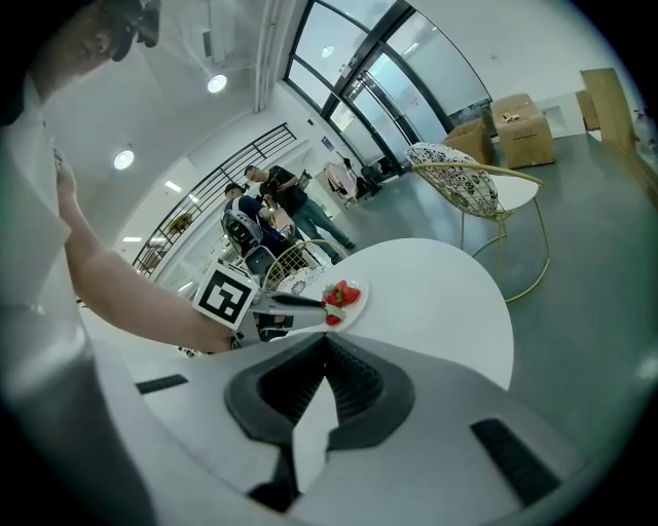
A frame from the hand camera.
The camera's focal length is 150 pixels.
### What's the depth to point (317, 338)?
0.1 meters.

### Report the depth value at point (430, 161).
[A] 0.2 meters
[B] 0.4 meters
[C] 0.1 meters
[B] 0.4 meters

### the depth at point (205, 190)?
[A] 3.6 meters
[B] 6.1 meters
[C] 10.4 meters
[A] 3.6 meters

